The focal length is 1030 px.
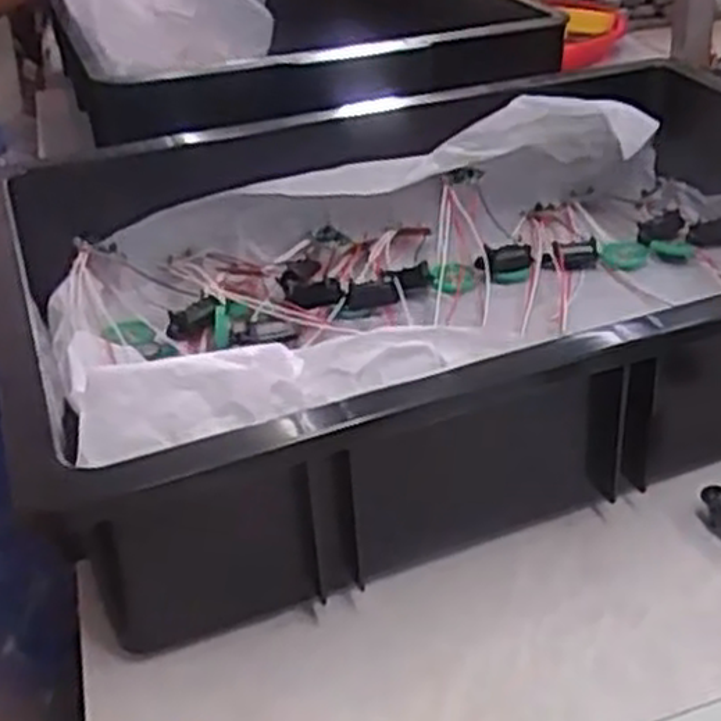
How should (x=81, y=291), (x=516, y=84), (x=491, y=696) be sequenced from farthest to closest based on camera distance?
1. (x=516, y=84)
2. (x=81, y=291)
3. (x=491, y=696)

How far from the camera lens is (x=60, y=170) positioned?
1.896 ft

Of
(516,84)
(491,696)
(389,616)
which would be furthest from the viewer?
(516,84)

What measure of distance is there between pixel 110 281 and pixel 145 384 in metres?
0.231

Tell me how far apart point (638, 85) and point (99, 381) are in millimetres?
449

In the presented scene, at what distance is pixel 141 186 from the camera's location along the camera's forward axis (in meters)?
0.592

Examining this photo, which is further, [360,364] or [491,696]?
[360,364]

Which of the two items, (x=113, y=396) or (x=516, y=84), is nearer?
(x=113, y=396)

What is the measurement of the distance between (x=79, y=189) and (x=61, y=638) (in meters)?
0.556

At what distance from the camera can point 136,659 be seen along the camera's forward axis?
0.390m

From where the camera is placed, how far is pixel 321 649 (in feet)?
1.282

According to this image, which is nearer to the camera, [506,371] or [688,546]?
[506,371]

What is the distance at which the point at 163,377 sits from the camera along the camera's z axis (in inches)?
14.46

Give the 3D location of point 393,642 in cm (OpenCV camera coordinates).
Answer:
(1.3, 10.5, 38.9)

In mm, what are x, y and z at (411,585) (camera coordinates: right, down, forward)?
(21, 89, 411)

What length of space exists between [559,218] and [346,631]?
35.1cm

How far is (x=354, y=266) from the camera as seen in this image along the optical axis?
62.9cm

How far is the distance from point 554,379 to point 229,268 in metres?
0.285

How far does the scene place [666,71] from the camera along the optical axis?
65.8 cm

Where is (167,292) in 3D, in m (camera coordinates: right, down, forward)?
(-0.107, -0.039, 0.586)

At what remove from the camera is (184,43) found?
914 millimetres

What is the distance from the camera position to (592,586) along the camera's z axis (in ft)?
1.315

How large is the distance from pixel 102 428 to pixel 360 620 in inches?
4.79
